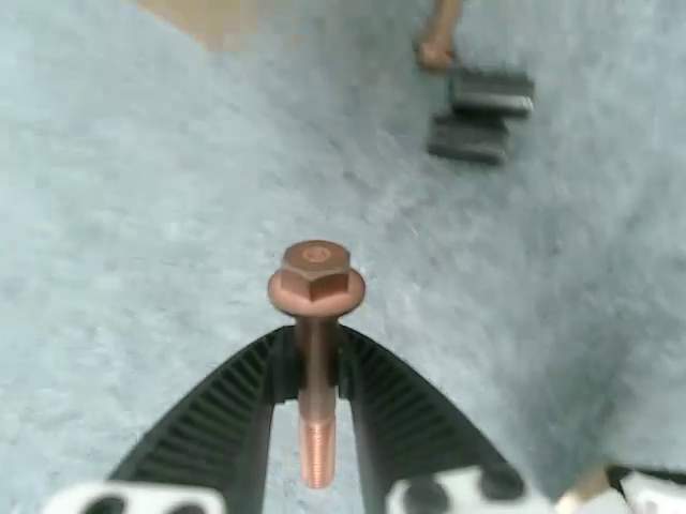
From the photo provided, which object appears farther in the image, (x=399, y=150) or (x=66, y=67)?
(x=66, y=67)

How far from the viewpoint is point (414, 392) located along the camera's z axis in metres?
0.102

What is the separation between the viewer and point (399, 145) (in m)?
0.245

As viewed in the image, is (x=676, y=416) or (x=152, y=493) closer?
(x=152, y=493)

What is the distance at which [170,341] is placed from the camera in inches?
11.47

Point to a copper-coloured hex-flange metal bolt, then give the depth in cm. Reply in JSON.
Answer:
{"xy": [316, 285], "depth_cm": 10.5}

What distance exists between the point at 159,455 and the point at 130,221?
22.8 centimetres

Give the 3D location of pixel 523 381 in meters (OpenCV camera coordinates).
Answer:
(0.093, 0.064, 0.248)

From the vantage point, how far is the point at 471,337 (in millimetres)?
251

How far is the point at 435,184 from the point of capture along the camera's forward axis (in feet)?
0.800

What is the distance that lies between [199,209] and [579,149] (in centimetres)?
19.9

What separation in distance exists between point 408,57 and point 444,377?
0.164m

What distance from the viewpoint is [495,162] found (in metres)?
0.223

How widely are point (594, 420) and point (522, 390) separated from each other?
0.120ft

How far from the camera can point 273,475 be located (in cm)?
28.8

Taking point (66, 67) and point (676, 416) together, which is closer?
point (676, 416)

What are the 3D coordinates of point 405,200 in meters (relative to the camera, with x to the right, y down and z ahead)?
(0.033, -0.029, 0.248)

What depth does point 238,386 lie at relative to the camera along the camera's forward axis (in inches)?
4.14
